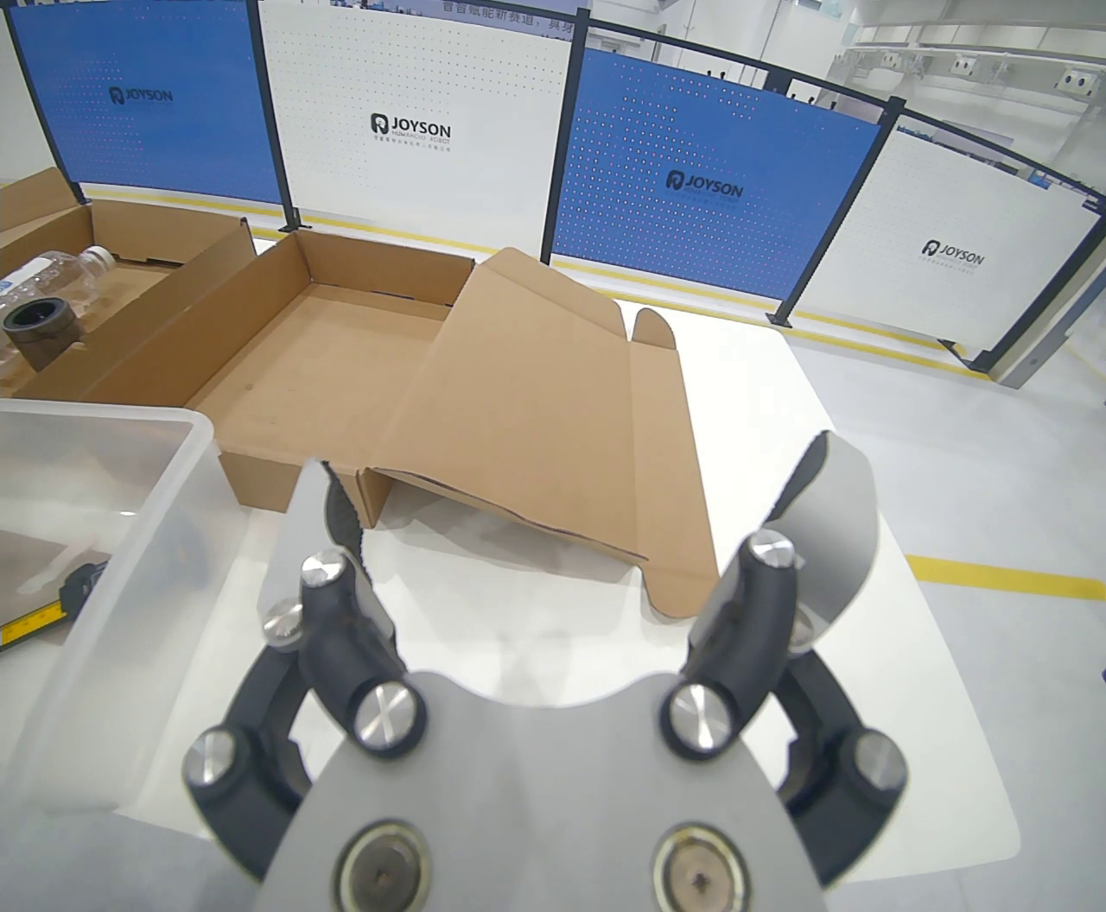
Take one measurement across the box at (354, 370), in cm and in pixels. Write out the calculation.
Physical span ≈ 47.9 cm
Edges: (164, 320), (697, 460)
Apparent span = √((697 - 164)² + (460 - 320)²) = 551 px
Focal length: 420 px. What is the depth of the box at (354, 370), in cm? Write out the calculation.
Depth = focal length · physical span / apparent span = 420 · 47.9 / 551 = 36.5 cm
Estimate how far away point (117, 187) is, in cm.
228.9
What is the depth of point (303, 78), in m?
1.857
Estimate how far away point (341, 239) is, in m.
0.463
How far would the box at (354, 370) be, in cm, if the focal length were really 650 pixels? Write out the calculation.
Depth = focal length · physical span / apparent span = 650 · 47.9 / 551 = 56.5 cm
